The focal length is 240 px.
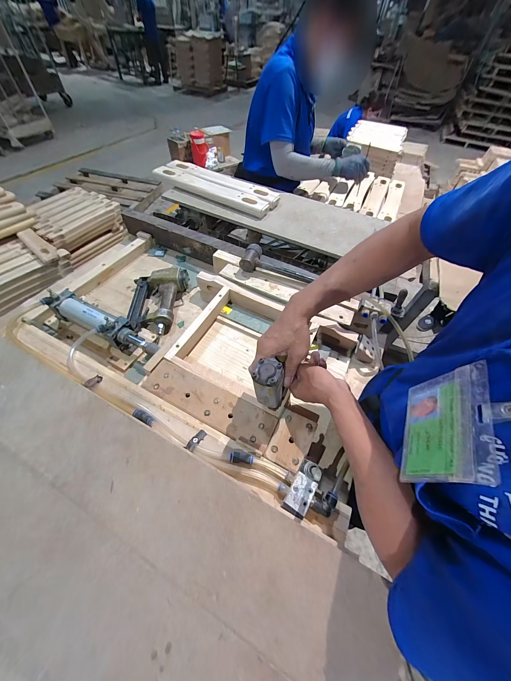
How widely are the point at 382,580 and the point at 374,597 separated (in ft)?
0.065

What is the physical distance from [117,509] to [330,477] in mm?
379

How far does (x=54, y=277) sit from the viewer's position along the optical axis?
114.1 centimetres

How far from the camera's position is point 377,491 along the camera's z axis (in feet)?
0.993

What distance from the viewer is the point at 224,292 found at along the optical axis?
2.218ft

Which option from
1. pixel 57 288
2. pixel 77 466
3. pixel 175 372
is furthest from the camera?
pixel 57 288

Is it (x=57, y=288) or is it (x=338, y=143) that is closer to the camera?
(x=57, y=288)

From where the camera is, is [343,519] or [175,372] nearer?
[343,519]

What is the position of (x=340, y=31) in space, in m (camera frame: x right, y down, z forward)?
(0.402, -1.468, 1.132)

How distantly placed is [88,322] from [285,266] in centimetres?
54.6

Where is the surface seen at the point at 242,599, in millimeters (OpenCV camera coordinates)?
(-15, 289, 266)

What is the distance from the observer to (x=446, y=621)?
0.179m

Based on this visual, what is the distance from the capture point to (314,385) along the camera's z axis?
416 millimetres

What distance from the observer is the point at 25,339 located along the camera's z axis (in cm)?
53.4

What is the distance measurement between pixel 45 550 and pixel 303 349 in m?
0.419

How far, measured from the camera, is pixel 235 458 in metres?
0.405

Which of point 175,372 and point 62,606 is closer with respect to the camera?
point 62,606

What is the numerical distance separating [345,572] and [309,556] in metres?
0.044

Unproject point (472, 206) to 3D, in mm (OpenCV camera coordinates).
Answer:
(251, -155, 275)

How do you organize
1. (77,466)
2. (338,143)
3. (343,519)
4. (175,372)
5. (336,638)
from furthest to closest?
1. (338,143)
2. (175,372)
3. (343,519)
4. (77,466)
5. (336,638)

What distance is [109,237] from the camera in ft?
5.748

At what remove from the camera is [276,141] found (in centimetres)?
86.0

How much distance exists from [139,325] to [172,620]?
1.889 feet
